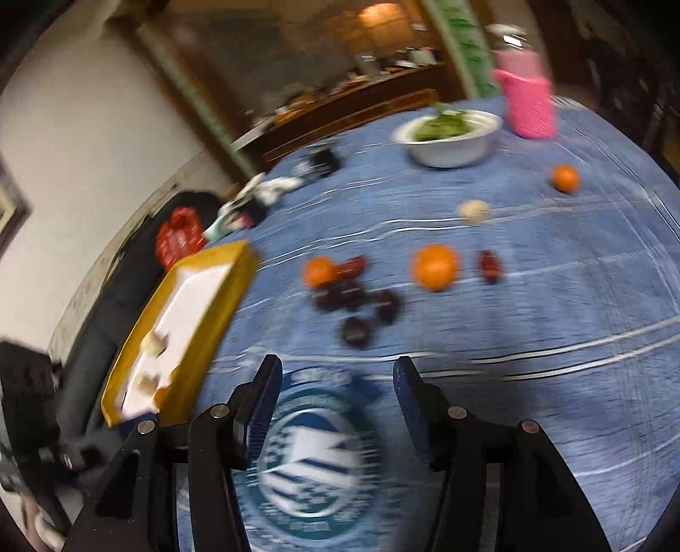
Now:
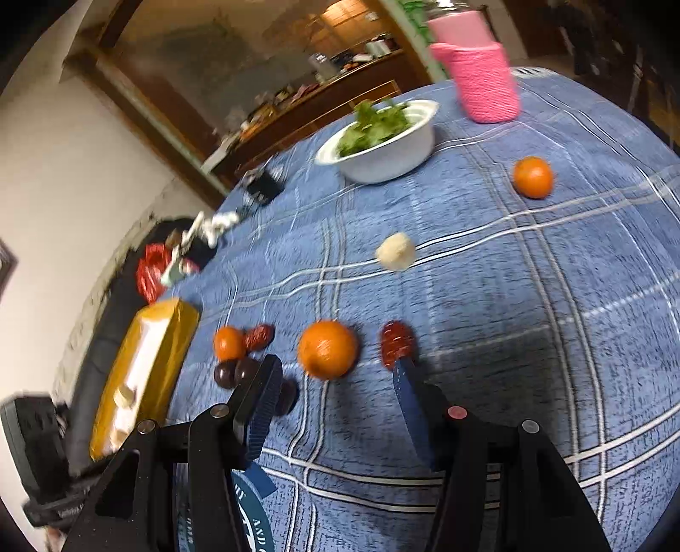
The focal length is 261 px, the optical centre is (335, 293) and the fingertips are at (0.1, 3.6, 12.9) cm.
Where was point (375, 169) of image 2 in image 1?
[445, 156]
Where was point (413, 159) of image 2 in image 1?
[475, 154]
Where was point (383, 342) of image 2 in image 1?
[481, 261]
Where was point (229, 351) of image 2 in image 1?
[322, 277]
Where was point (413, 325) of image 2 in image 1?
[495, 257]
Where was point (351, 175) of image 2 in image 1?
[423, 158]
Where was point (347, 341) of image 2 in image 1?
[448, 263]
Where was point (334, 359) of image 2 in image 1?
[442, 274]
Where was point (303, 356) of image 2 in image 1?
[416, 271]
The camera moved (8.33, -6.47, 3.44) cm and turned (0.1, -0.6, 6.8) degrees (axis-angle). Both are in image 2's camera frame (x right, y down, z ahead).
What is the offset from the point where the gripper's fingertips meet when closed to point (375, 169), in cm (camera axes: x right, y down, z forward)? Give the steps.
Same point in image 1: (445, 156)
Lens distortion: too large to triangulate
Estimated depth: about 24.0 cm
Right of the camera: about 3.9 cm
Down from the camera: about -12.4 cm
Offset = (right, down, depth) - fingertips = (3.9, -12.4, 24.0) - (0.1, 3.6, 12.9) = (3.8, -16.0, 11.1) cm
Would the fingertips close on that exact spot? no
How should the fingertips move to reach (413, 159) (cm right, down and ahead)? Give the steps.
Same point in image 1: (475, 154)
Lens distortion: too large to triangulate
Estimated depth: about 22.9 cm
Right of the camera: about 7.8 cm
Down from the camera: about -13.4 cm
Offset = (right, down, depth) - fingertips = (7.8, -13.4, 22.9) - (0.1, 3.6, 12.9) = (7.7, -17.0, 10.0) cm
Would the fingertips close on that exact spot? no
